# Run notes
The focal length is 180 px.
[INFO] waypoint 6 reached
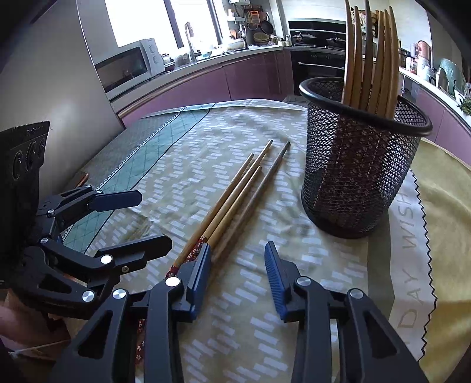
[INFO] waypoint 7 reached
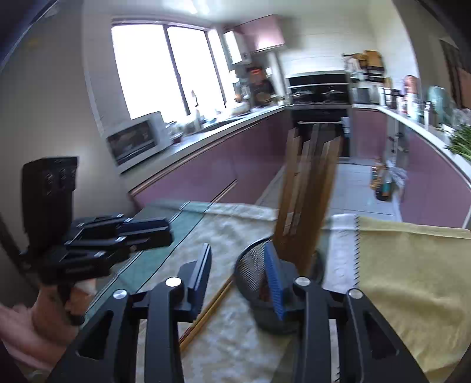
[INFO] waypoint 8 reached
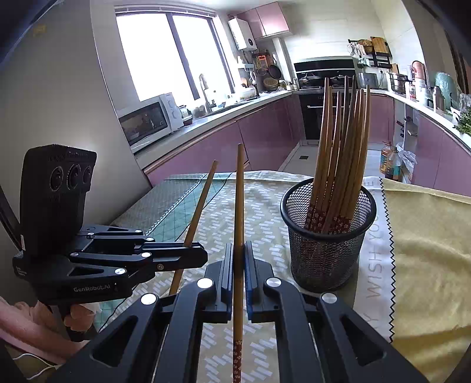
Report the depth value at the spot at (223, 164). 1.061 m
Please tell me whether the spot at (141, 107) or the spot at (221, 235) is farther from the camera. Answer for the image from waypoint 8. the spot at (141, 107)
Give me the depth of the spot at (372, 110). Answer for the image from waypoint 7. 1.451 m
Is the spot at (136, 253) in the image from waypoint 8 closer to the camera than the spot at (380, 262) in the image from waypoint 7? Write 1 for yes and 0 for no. 1
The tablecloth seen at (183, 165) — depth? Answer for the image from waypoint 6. 0.224 m
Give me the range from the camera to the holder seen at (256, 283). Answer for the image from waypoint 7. 0.189 m
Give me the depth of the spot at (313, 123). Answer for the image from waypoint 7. 1.983 m
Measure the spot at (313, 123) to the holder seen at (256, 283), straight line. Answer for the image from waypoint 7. 2.309 m
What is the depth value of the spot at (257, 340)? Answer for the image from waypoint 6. 0.090 m
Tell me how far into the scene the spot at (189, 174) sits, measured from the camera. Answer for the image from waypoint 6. 0.208 m
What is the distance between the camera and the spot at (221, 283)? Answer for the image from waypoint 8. 0.082 m
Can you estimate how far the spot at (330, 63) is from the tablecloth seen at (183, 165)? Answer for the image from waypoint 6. 2.287 m
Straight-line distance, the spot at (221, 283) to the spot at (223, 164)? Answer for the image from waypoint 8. 1.020 m
